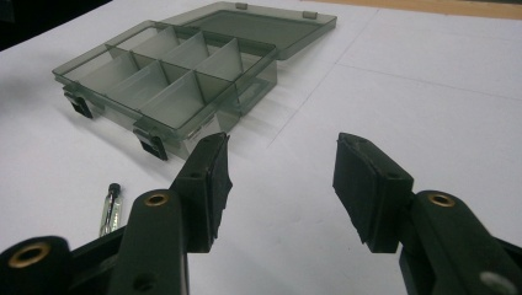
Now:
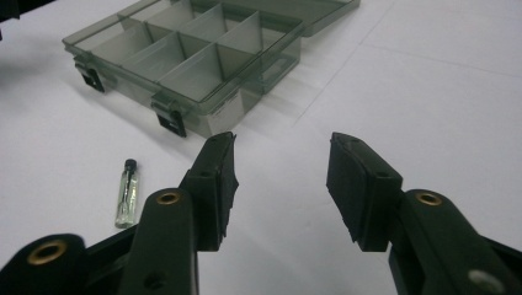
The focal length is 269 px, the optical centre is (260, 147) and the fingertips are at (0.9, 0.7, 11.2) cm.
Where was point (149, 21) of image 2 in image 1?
[134, 50]
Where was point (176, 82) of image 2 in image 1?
[157, 110]
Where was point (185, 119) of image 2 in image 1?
[166, 143]
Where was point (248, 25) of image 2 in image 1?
[227, 50]
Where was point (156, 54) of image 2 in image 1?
[140, 82]
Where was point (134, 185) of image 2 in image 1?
[117, 209]
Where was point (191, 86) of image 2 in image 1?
[172, 111]
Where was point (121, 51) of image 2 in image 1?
[107, 79]
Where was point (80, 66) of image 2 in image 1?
[69, 95]
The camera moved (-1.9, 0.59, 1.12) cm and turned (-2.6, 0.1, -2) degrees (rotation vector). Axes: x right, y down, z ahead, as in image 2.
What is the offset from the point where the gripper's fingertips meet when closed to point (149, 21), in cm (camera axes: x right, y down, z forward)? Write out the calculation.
Same point in image 1: (134, 50)
Lens distortion: small
Without the rotation = (134, 50) rotated by (2.6, -0.1, 2) degrees = (135, 31)
Parallax in x = 135 - 149 = -14 px
Pixels from centre = 135 - 260 = -125 px
Depth = (focal length × move right - pixels from centre × move ahead) / parallax = (269 × (-1.9) - (-125) × 1.12) / (-14) = (-511.1 - (-140)) / (-14) = -371.1 / (-14) = 26.5 cm
Right of the camera ≈ -11.0 cm
Down from the camera ≈ -12.6 cm
Offset = (right, down, depth) - fingertips = (-11.0, -12.6, 26.5) - (0.9, 0.7, 11.2) = (-11.9, -13.3, 15.3) cm
Between the fingers? no
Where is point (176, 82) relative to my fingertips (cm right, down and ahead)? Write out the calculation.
Same point in image 1: (157, 110)
Lens distortion: small
Without the rotation = (157, 110) rotated by (2.6, -0.1, 2) degrees = (157, 94)
Parallax in x = 157 - 176 = -19 px
Pixels from centre = 157 - 260 = -103 px
Depth = (focal length × move right - pixels from centre × move ahead) / parallax = (269 × (-1.9) - (-103) × 1.12) / (-19) = (-511.1 - (-115.36)) / (-19) = -395.74 / (-19) = 20.8 cm
Right of the camera = (x - centre x) × depth / focal length = (176 - 260) × 20.8 / 269 = -6.5 cm
Down from the camera = (y - centre y) × depth / focal length = (82 - 147) × 20.8 / 269 = -5.0 cm
Offset = (right, down, depth) - fingertips = (-6.5, -5.0, 20.8) - (0.9, 0.7, 11.2) = (-7.4, -5.7, 9.6) cm
Between the fingers? no
